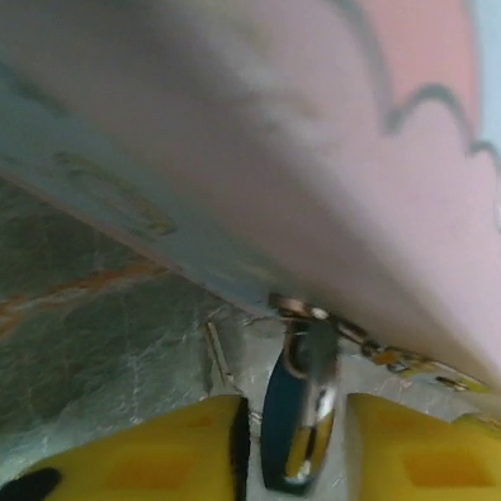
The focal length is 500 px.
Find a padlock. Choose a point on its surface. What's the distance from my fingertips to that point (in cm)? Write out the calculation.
Where the fingertips would meet: at (294, 419), depth ~ 9.4 cm
Padlock: at (288, 426), depth ~ 8.0 cm
Forward = object depth - fingertip depth = 8.0 - 9.4 = -1.4 cm
Right of the fingertips ~ -0.1 cm
Down from the fingertips ~ -0.4 cm
Straight-line distance = sqrt(forward**2 + right**2 + down**2) = sqrt((-1.4)**2 + (-0.1)**2 + (-0.4)**2) = 1.5 cm
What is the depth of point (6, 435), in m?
0.088
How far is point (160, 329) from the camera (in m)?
0.112
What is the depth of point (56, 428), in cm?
9.5
